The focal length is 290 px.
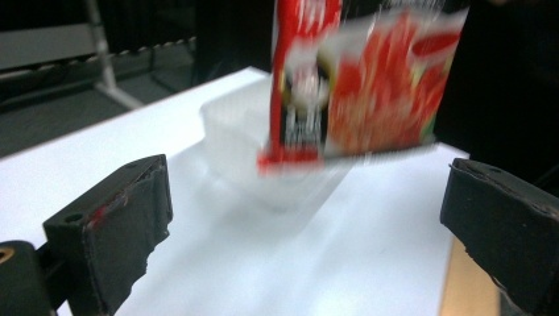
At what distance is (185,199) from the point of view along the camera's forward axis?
1.132ft

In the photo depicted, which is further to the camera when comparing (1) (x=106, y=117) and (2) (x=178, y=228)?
(1) (x=106, y=117)

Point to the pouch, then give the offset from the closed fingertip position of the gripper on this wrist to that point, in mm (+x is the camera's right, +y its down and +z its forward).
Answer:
(359, 84), offset (49, -62, 98)

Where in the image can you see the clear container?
(257, 152)

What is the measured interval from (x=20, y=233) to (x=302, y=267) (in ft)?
0.93

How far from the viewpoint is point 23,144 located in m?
1.32

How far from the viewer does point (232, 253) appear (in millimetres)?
297

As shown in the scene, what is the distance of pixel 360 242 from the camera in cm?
33.1

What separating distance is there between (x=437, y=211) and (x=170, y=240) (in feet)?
1.13

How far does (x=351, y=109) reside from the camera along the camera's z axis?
8.40 inches

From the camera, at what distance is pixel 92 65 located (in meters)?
2.05

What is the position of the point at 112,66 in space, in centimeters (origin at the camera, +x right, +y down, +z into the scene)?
(-123.1, -67.8, 209.5)

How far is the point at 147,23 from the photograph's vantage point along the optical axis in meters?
2.30

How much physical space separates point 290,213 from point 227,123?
15.3cm

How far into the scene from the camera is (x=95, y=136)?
41.6 cm

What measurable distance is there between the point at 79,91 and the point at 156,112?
165.9cm

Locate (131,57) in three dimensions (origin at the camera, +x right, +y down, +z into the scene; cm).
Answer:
(-118.5, -80.8, 226.9)

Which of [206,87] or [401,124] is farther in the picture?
[206,87]

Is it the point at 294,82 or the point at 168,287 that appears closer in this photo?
the point at 294,82
